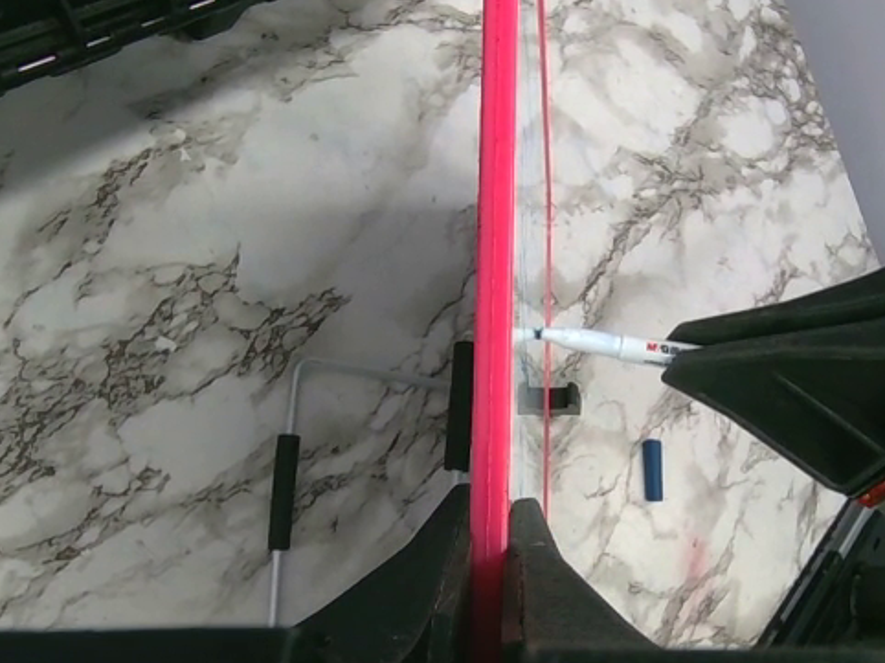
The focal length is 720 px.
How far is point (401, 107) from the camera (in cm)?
39.3
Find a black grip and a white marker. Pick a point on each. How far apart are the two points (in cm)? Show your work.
Black grip: pixel (287, 441), depth: about 33.8 cm
White marker: pixel (650, 351), depth: about 25.7 cm
Offset across the image: about 16.0 cm
Depth offset = 33.8 - 25.7 = 8.1 cm
Total distance = sqrt(offset across the image^2 + depth offset^2) = sqrt(16.0^2 + 8.1^2) = 17.9 cm
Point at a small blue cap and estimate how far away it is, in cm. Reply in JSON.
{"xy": [654, 489], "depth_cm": 48.8}
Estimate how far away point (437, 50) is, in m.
0.41
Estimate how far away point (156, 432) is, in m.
0.30
